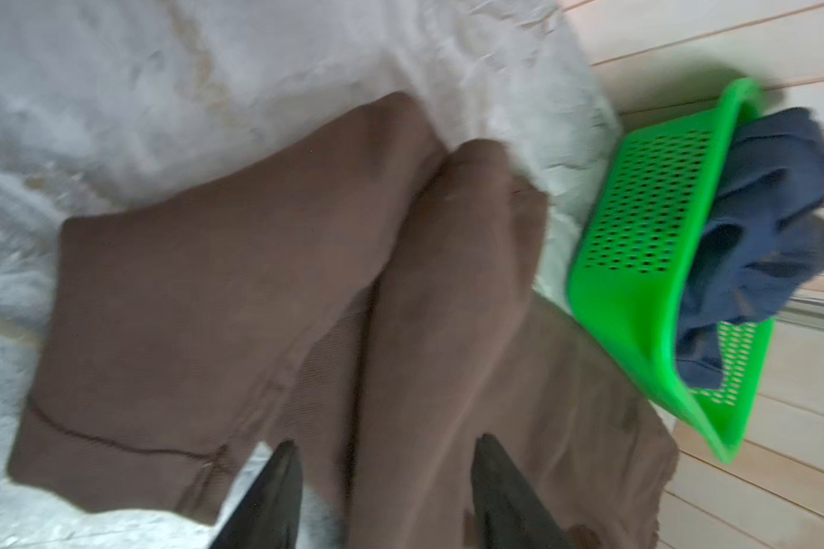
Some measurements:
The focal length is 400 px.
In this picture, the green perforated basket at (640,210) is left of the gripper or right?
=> Right.
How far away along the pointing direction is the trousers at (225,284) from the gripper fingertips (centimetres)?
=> Around 7.5 cm.
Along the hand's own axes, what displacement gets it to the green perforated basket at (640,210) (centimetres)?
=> Right by 22.2 cm, down by 4.8 cm and forward by 24.7 cm.
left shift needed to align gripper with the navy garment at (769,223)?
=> Nope.
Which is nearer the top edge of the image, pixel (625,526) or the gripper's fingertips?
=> The gripper's fingertips.
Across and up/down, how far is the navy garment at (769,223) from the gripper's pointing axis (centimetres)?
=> Right by 28.6 cm and down by 3.7 cm.
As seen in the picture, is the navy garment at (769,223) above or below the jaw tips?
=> Above.
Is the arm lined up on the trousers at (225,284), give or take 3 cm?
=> Nope.
